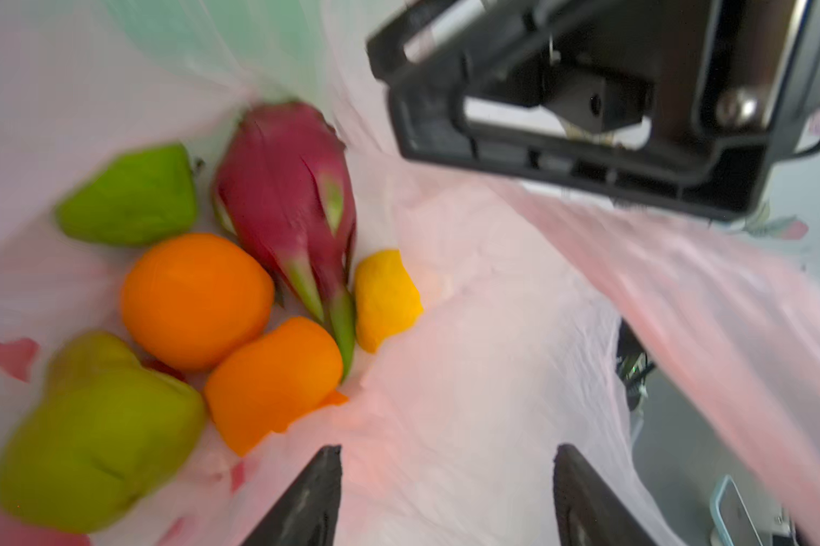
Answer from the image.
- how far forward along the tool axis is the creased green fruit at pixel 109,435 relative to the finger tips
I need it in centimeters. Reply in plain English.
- The gripper's remaining advance to be level with the creased green fruit at pixel 109,435 is 4.8 cm.
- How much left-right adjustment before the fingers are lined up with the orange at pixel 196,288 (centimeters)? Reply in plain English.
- The lateral shift required before the jaws line up with the orange at pixel 196,288 is 13.5 cm left.
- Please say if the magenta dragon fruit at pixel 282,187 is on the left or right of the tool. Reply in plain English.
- Relative to the end effector, the magenta dragon fruit at pixel 282,187 falls on the left.
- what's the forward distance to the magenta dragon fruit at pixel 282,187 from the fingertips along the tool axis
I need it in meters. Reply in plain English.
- The approach-axis offset between the TCP and the magenta dragon fruit at pixel 282,187 is 0.157 m.
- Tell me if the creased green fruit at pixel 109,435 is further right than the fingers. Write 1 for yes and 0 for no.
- 0
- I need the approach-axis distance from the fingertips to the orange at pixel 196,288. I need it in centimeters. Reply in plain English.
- Depth-wise, along the approach, the orange at pixel 196,288 lies in front of the fingers by 11.1 cm.
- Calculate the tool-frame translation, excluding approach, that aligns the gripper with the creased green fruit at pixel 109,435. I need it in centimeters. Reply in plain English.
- In the gripper frame, pointing the fingers straight at the creased green fruit at pixel 109,435 calls for a shift of 14.3 cm left and 4.4 cm down.
